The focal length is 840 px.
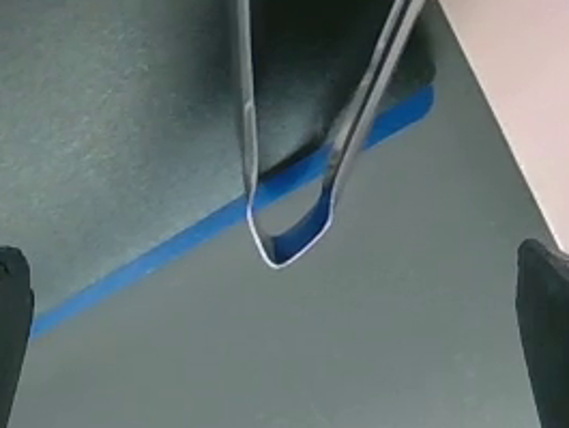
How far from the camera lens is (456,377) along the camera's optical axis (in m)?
0.26

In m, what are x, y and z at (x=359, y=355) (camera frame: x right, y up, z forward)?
(0.023, -0.042, 0.257)

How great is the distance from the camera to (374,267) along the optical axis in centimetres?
25.1

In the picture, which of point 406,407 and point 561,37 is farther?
point 406,407

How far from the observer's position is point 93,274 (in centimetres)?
24.9

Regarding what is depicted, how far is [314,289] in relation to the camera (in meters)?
0.25

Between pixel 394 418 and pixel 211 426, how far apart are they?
5.6 centimetres

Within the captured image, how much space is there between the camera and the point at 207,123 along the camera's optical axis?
0.23 metres

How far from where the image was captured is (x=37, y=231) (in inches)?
9.55

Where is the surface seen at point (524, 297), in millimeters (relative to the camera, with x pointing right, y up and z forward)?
(42, -14, 149)

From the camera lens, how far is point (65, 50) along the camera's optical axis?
0.23m

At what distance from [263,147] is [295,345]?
6.2cm

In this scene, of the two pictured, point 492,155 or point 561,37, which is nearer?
point 561,37

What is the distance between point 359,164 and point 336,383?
0.07 m

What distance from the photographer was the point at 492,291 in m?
0.25

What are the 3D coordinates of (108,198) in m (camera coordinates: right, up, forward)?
(-0.051, 0.004, 0.240)

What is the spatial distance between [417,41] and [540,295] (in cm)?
11.0

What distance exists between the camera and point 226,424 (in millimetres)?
265

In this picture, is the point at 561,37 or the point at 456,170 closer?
the point at 561,37

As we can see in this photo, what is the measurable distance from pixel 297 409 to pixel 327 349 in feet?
0.07

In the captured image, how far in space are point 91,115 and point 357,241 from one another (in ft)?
0.28
